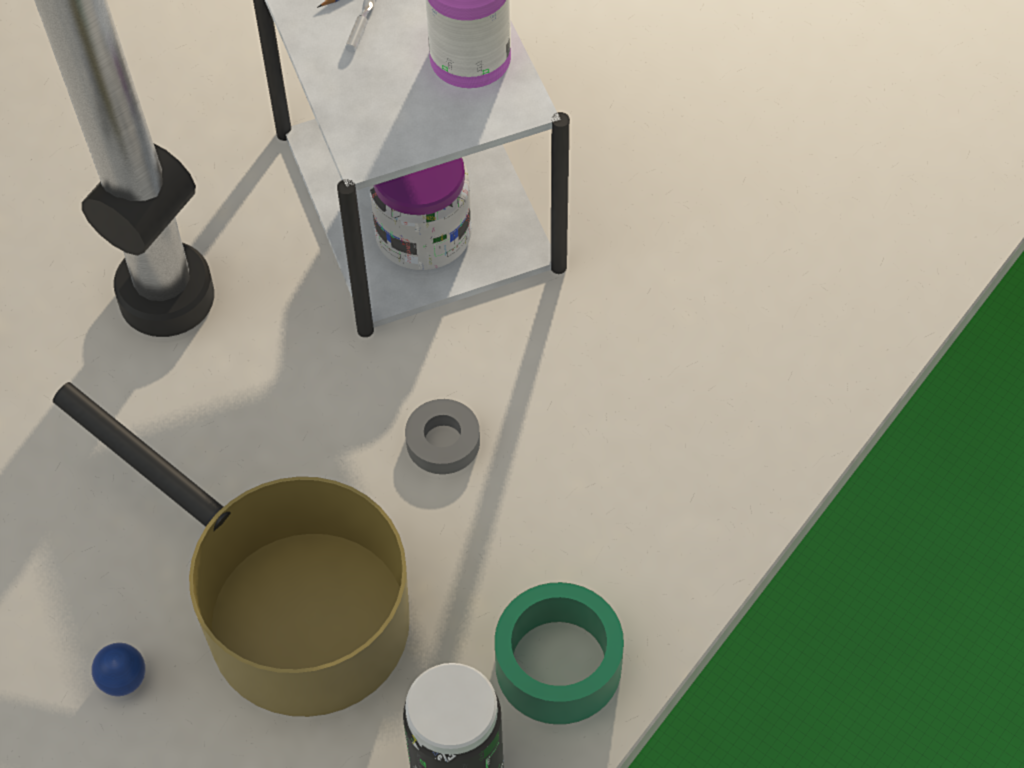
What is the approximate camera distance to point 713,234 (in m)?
1.911

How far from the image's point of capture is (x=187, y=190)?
1.748 m

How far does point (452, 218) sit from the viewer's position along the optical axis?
1827mm

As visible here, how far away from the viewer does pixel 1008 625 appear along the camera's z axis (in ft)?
8.023

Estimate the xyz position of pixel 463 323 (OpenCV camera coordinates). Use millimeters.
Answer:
(-43, -54, 1865)

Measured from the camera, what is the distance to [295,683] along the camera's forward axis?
63.44 inches

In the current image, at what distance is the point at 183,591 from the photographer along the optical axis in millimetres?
1733

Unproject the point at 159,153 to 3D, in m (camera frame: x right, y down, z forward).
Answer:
(-0.292, -0.191, 1.733)

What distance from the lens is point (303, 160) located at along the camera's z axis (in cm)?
194.8

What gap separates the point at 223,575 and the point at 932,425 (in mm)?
1151

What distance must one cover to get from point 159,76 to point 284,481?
527mm

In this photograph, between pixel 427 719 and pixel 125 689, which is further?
pixel 125 689

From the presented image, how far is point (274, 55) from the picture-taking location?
1867mm

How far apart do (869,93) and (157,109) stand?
2.225 feet

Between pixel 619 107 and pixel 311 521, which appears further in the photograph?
pixel 619 107

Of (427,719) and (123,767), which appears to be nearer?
(427,719)

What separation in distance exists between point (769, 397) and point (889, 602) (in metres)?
0.720
